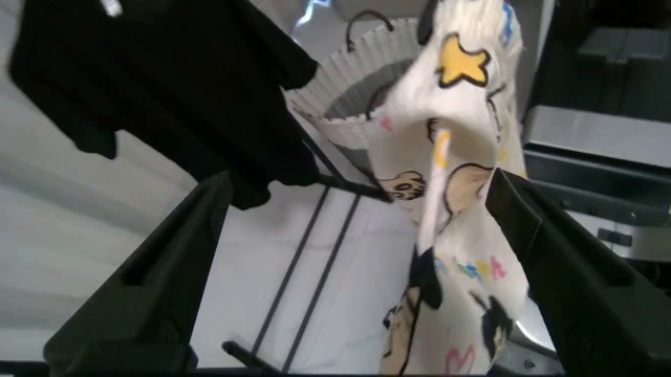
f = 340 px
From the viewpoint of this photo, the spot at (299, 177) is 99.7 centimetres away.
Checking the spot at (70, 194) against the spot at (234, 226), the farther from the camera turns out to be the spot at (234, 226).
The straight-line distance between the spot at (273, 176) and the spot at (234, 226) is 60.7 centimetres.
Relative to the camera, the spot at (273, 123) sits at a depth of 80.4 centimetres.
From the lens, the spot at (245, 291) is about 132.5 centimetres away.
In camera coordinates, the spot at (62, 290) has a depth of 126.2 centimetres.
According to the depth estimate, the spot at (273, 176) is 97.5 centimetres from the camera.
